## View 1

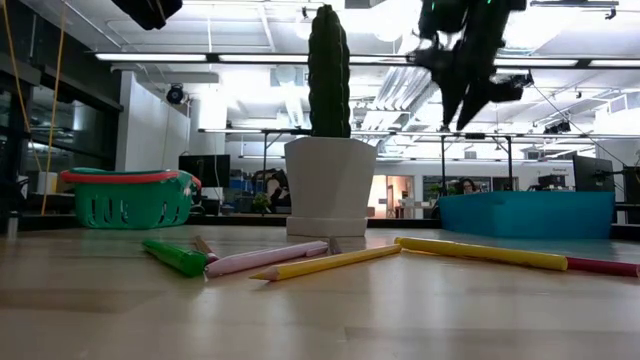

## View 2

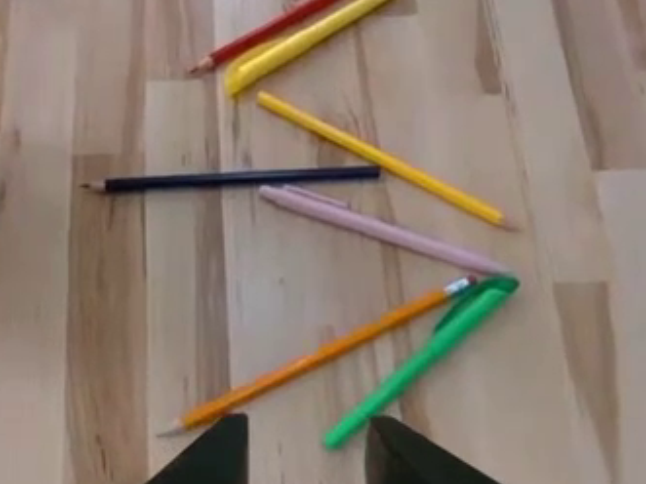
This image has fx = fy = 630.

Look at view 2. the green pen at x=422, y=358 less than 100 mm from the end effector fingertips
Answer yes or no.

no

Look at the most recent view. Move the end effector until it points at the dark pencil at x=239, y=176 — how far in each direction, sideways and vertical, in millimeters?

left 23 mm; up 17 mm

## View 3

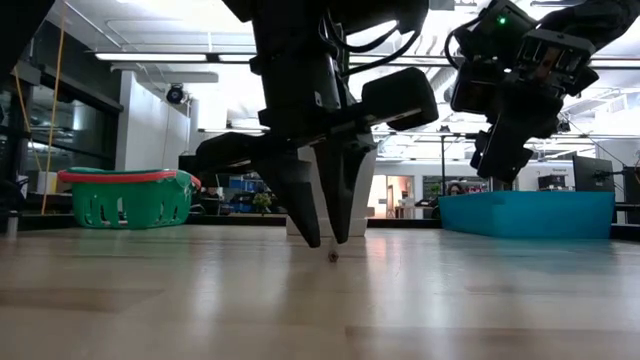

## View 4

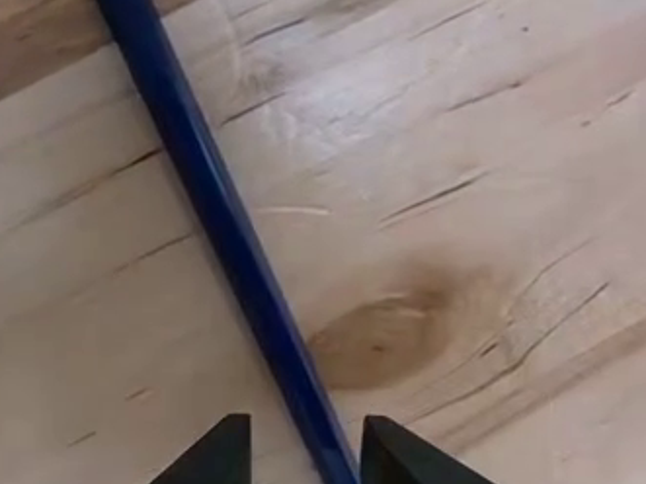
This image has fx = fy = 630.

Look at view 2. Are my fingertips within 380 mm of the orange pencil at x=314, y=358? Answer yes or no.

yes

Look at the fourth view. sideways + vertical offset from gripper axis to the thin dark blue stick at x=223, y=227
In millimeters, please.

left 16 mm; up 37 mm

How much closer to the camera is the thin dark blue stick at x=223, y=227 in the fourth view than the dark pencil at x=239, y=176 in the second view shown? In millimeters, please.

268 mm

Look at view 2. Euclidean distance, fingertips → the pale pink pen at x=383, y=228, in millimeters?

271 mm

